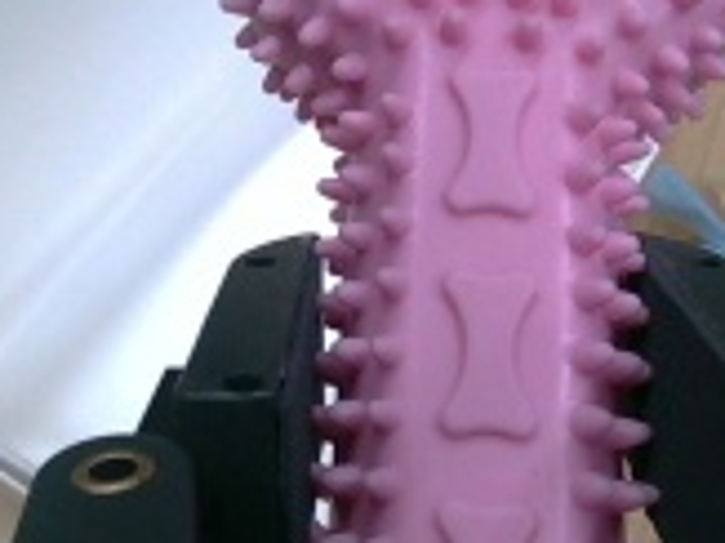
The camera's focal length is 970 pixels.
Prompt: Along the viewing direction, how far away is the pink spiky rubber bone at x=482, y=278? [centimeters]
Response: Roughly 8.8 cm from the viewpoint.

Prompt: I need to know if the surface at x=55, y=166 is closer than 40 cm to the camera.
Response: Yes

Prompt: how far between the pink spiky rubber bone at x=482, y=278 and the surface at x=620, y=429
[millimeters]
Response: I'd say 18 mm.

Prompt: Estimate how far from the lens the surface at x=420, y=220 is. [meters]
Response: The surface at x=420, y=220 sits about 0.091 m away.

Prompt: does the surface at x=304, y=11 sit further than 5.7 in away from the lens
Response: No

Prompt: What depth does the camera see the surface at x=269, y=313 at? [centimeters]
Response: That's 8.7 cm.

